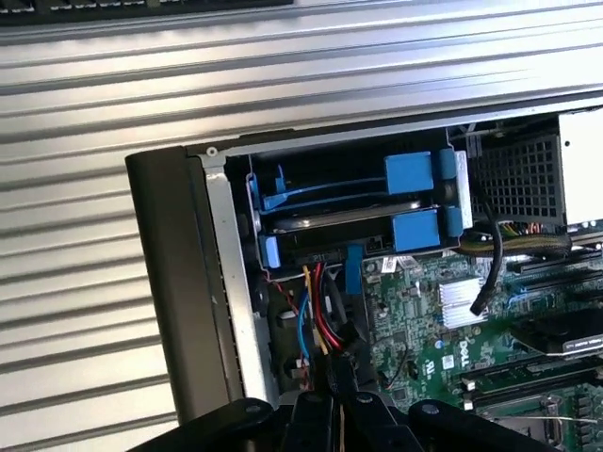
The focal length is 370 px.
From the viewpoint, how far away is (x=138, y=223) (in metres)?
0.182

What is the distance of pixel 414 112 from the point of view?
369 mm

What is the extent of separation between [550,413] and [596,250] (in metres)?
0.177

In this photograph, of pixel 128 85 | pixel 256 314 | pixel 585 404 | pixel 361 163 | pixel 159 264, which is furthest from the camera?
pixel 585 404

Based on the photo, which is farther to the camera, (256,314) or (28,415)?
(28,415)

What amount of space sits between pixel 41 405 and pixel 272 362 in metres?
0.254

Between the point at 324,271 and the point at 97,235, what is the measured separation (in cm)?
24.0

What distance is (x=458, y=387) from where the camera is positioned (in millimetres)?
374

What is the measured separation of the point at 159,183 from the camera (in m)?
0.177

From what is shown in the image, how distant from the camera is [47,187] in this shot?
0.332 m

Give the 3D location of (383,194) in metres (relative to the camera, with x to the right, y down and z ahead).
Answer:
(0.050, -0.021, 0.222)

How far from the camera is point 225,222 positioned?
183 mm

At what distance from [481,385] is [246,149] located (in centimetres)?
32.4

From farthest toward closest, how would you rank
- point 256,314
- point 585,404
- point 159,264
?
1. point 585,404
2. point 256,314
3. point 159,264

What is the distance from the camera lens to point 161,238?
0.180 metres

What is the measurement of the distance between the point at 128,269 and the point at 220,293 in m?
0.203

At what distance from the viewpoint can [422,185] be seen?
207 mm

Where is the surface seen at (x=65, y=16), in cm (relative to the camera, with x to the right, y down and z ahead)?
(-19.5, -17.7, 30.4)

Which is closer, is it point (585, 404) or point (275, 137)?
point (275, 137)

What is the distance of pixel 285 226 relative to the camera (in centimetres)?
21.3

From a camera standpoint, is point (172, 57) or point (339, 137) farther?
point (172, 57)

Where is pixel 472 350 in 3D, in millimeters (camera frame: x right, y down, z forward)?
(173, 122, 372)

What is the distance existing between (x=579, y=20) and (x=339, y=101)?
0.880 ft
